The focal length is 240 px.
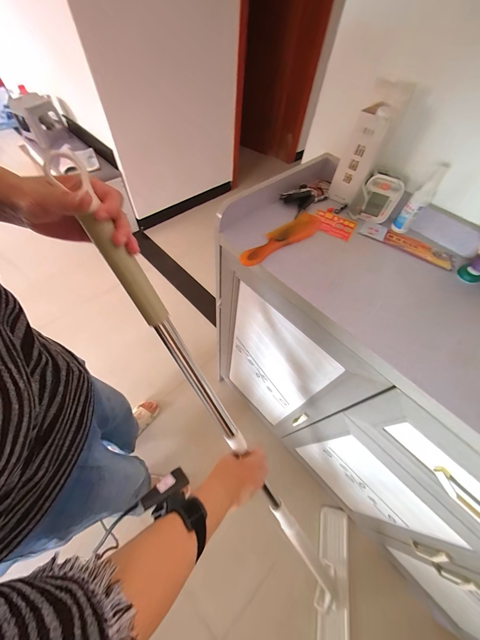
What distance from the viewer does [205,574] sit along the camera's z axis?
901mm

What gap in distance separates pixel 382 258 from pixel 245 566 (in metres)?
1.26

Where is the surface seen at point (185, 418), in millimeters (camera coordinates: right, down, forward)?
(-261, 473, 1134)

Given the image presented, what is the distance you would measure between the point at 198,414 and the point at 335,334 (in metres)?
0.95

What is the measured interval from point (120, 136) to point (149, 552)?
1.80 meters

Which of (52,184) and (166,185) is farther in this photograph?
(166,185)

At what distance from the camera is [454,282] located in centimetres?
42.4

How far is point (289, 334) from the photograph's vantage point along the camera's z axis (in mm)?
483

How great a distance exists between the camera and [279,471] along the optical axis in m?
1.11

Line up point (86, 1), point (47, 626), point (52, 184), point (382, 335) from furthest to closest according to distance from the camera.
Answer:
1. point (86, 1)
2. point (382, 335)
3. point (52, 184)
4. point (47, 626)

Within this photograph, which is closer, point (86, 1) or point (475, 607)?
point (475, 607)

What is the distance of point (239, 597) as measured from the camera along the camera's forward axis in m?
0.88

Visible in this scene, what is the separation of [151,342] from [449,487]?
3.790ft

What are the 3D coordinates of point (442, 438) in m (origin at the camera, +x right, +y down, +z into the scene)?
(0.284, 0.167, 0.331)

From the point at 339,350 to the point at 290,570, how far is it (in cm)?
118.0

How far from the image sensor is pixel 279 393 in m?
0.71

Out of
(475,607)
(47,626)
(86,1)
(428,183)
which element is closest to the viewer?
(47,626)

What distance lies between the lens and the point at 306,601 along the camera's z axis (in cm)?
96.0

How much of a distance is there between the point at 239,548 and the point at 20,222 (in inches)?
52.60

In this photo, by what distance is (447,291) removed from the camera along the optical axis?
1.340ft

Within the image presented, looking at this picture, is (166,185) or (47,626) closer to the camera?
(47,626)

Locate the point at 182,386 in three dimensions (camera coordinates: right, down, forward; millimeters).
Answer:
(-291, 336, 1182)

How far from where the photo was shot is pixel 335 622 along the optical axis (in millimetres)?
839
